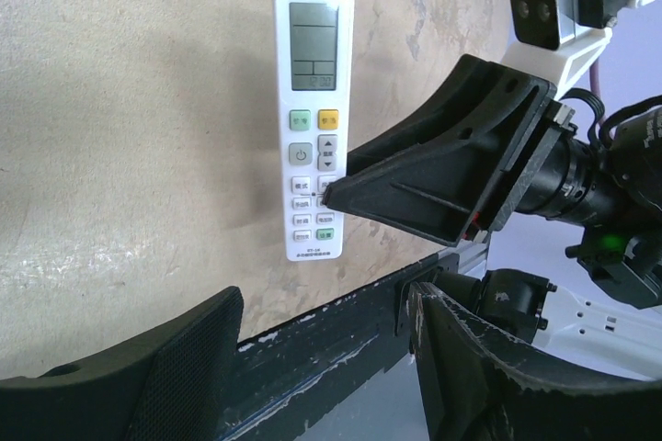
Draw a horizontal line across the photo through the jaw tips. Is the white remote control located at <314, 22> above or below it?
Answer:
The white remote control located at <314, 22> appears above the jaw tips in the photo.
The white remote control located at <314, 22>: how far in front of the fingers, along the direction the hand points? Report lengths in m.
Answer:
Looks like 0.099 m.
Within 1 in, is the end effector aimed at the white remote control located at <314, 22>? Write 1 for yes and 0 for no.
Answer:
0
